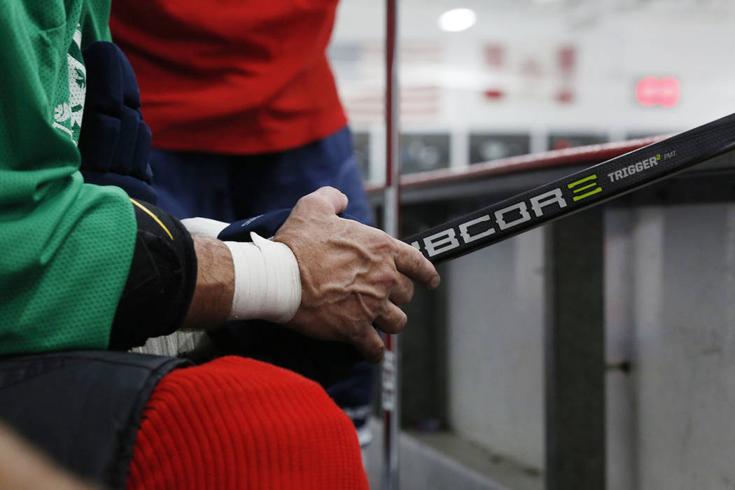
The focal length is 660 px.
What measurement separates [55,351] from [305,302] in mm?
212

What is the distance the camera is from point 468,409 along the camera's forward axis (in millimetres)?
1625

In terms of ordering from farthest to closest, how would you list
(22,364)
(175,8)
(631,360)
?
(631,360), (175,8), (22,364)

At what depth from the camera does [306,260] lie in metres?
0.60

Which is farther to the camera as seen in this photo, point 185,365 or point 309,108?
point 309,108

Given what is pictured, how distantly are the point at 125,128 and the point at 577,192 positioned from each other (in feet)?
1.50

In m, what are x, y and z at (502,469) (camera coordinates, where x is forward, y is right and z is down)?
(1.38, 0.29, 0.47)

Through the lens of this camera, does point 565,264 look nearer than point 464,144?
Yes

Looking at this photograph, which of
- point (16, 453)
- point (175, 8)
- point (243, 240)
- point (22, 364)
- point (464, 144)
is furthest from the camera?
point (464, 144)

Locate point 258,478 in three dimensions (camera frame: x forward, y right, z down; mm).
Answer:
(389, -65, 138)

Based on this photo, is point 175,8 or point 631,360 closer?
point 175,8

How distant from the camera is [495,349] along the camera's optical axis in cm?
150

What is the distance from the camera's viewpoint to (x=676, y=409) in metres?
0.98

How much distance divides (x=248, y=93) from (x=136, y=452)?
2.23ft

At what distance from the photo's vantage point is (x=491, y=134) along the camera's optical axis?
677cm

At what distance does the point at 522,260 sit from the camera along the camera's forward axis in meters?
1.43

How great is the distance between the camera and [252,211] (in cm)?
107

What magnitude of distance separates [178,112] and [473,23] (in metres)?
7.24

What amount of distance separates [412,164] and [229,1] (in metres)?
5.28

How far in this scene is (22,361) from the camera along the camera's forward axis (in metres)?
0.43

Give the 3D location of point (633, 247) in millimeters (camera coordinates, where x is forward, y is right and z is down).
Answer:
(1084, 440, 4)

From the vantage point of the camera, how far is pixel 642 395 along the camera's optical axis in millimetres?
1054

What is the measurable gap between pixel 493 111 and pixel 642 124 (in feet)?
6.05
